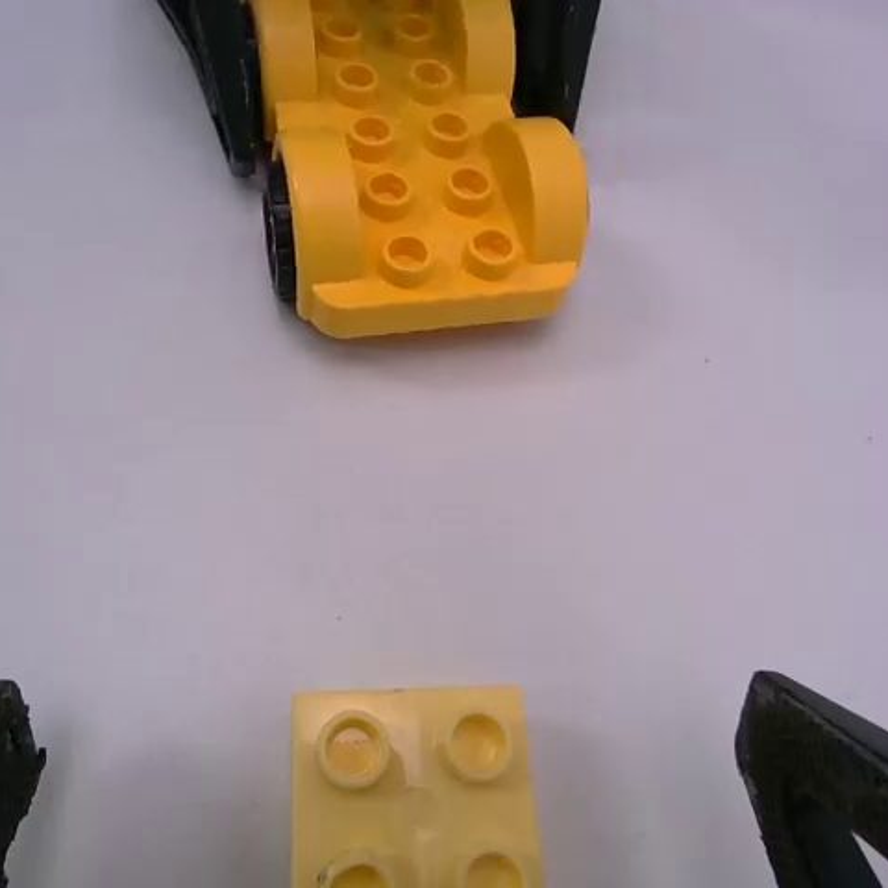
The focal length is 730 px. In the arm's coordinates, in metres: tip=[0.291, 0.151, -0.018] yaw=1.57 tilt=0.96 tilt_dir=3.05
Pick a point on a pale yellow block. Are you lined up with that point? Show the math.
Pale yellow block: at (419, 787)
Where the gripper would land if lowered straight down: (384, 721)
Gap right in the picture ≈ 0.004 m
Gap up in the picture ≈ -0.009 m
Picture right, in the arm's axes = (cos(yaw), sin(yaw)) = (cos(1.57), sin(1.57)) = (0.001, 1.000)
Picture up, in the arm's axes = (-sin(yaw), cos(yaw)) = (-1.000, 0.001)
Move = gap right × picture right + gap up × picture up = 0.004 × (0.001, 1.000) + (-0.009) × (-1.000, 0.001) = (0.009, 0.004) m
Target = tip + move = (0.291, 0.151) + (0.009, 0.004) = (0.300, 0.155) m
Length of the move = √(0.009² + 0.004²) = 0.010 m
Lined up (within 0.02 m)? 0.010 < 0.02, so yes
